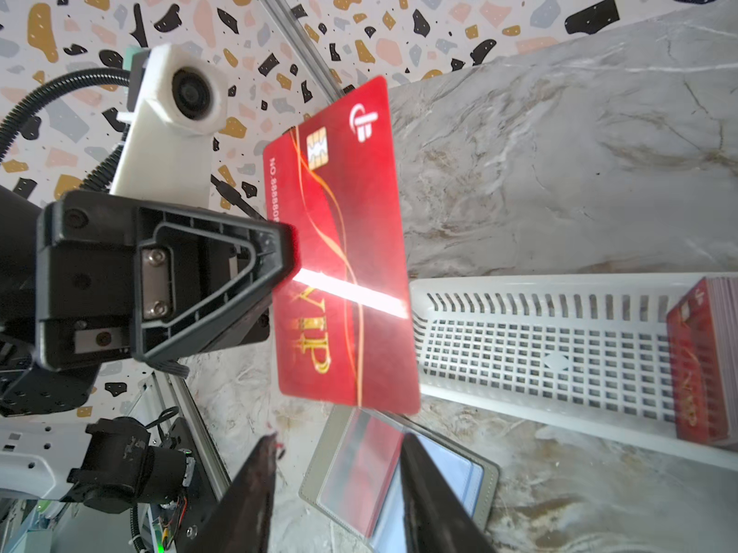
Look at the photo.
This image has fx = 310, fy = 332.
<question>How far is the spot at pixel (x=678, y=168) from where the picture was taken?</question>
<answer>29.8 centimetres</answer>
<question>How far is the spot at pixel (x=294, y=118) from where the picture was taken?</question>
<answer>74.7 centimetres</answer>
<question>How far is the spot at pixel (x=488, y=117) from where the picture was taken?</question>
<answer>46.2 centimetres</answer>
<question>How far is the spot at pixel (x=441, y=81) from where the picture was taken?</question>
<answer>57.9 centimetres</answer>
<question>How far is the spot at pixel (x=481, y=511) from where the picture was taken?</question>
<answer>24.9 centimetres</answer>
